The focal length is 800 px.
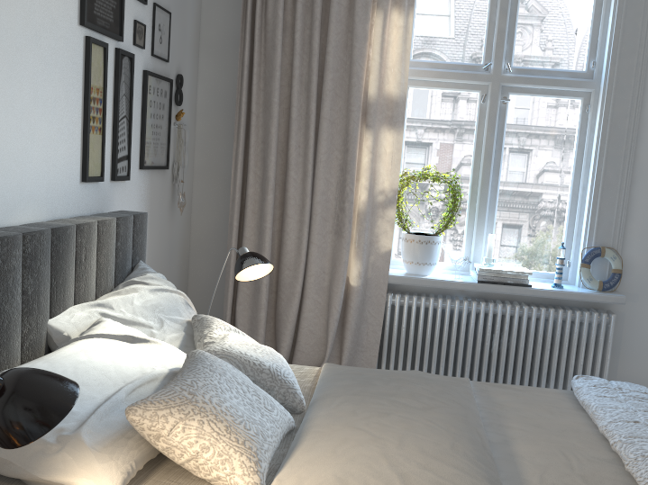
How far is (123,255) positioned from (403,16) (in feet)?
6.07

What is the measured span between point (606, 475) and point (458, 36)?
9.04 feet

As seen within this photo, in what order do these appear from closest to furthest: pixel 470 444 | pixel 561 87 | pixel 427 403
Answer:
pixel 470 444 < pixel 427 403 < pixel 561 87

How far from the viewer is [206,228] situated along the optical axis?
14.2ft

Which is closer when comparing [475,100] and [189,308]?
[189,308]

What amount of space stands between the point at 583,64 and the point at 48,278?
2985 mm

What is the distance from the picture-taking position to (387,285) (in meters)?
4.23

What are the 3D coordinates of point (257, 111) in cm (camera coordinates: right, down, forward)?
(-33, -64, 399)

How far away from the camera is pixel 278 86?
3.92 metres

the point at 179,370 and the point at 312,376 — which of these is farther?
the point at 312,376

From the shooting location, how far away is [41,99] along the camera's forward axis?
8.32ft

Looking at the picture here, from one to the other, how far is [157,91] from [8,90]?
50.8 inches

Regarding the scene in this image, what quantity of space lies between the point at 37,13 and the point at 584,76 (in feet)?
9.01

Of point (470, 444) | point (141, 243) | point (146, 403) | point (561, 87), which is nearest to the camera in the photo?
point (146, 403)

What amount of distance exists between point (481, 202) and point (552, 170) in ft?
1.32

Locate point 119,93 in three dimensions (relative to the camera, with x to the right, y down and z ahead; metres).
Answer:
(-0.79, -0.57, 3.13)

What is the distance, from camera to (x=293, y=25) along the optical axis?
398cm

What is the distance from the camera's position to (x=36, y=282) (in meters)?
2.22

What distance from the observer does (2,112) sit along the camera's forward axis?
230 cm

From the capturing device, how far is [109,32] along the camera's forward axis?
299 cm

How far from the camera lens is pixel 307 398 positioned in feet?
8.47

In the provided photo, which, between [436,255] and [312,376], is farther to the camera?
[436,255]

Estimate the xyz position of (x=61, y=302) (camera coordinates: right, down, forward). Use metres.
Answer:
(-0.78, 0.18, 2.39)
